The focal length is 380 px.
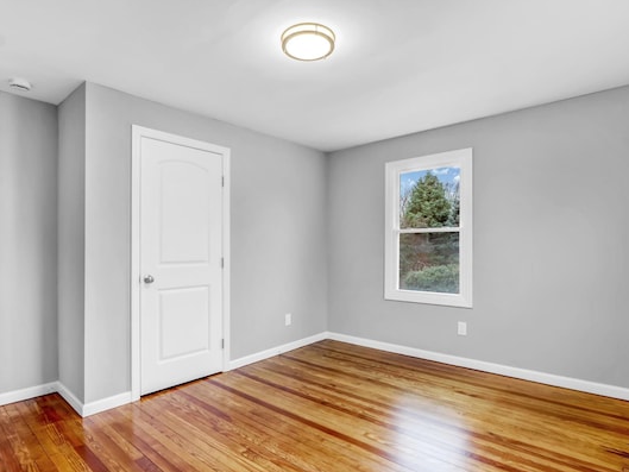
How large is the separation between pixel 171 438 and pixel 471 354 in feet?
9.20

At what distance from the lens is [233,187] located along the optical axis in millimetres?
3895

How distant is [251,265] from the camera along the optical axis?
161 inches

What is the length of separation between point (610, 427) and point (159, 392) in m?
3.38

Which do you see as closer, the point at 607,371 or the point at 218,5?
the point at 218,5

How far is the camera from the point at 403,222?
4.41 meters

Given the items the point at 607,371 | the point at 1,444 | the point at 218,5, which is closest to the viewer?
the point at 218,5

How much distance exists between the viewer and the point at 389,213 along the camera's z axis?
4.46 m

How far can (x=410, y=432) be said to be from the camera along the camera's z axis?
2.48m

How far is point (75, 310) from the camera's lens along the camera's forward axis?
2.97 meters

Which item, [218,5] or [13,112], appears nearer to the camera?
[218,5]

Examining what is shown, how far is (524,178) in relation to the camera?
345 cm

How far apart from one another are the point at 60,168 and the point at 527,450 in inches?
161

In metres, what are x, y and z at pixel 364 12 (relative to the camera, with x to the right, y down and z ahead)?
(0.27, -1.19, 2.04)

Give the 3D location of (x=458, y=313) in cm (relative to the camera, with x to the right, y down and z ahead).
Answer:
(147, 79, 384)

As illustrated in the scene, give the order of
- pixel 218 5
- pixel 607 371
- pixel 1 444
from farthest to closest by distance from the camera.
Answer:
pixel 607 371
pixel 1 444
pixel 218 5

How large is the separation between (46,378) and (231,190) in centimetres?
228

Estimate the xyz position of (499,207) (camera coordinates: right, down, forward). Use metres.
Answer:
(1.77, -0.27, 3.59)

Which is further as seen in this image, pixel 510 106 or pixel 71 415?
pixel 510 106

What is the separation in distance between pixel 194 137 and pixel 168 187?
0.56 meters

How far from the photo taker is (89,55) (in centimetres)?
252

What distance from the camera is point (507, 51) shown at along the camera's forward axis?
245 centimetres

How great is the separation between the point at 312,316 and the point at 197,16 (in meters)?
3.57
